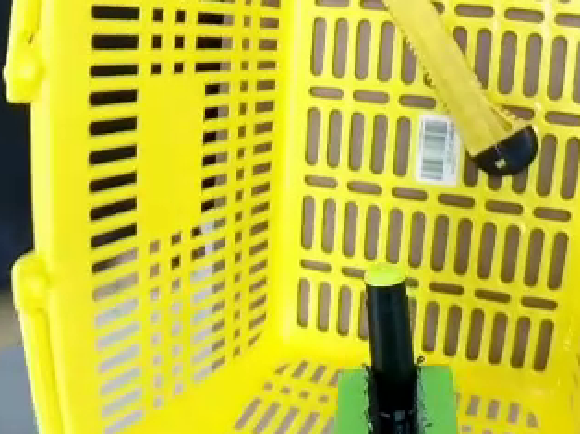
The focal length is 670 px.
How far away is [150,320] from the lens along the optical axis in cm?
32.1

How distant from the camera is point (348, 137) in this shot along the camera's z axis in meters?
0.387

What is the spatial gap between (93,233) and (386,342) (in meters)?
0.176

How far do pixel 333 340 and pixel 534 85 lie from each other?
0.201 metres

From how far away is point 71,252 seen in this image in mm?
269

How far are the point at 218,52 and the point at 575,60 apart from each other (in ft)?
0.617

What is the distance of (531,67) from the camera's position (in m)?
0.342

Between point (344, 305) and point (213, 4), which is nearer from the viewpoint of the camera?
point (213, 4)

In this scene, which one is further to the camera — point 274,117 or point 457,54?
point 274,117

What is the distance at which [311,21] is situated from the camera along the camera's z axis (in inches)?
14.95

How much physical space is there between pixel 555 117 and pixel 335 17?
137mm

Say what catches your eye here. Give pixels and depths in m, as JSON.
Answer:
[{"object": "knife", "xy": [449, 65], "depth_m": 0.343}, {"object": "pen", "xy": [388, 338], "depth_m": 0.138}]

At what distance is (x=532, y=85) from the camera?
0.343 m

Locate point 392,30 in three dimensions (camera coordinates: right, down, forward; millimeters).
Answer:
(57, -106, 367)

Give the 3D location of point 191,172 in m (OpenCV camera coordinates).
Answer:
(-0.049, -0.022, 0.328)

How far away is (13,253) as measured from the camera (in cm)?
47.8

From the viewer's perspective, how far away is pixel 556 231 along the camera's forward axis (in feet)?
1.159

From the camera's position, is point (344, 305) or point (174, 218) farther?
point (344, 305)
